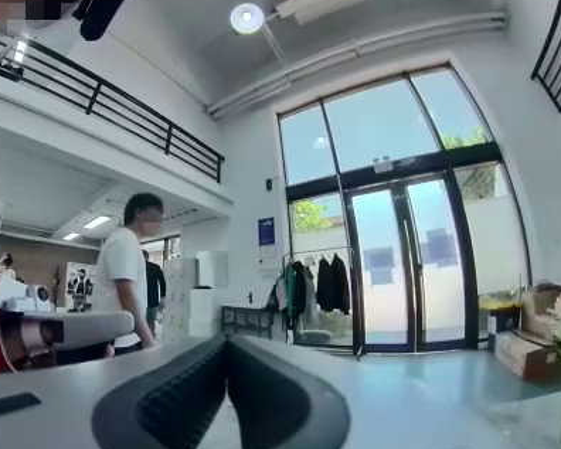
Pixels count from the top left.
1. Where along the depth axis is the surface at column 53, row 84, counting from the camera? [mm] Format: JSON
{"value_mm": 1394}
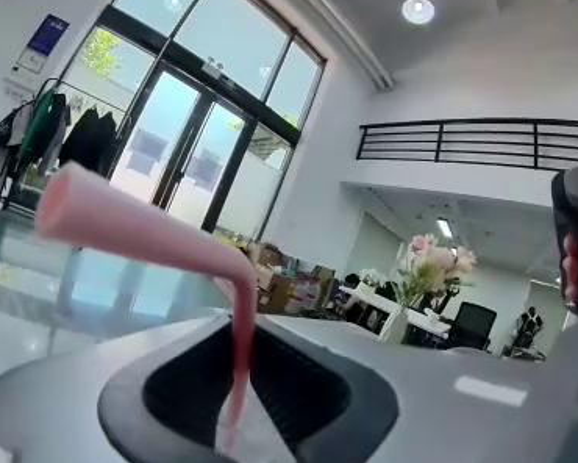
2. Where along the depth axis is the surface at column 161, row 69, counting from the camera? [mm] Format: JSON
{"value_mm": 2209}
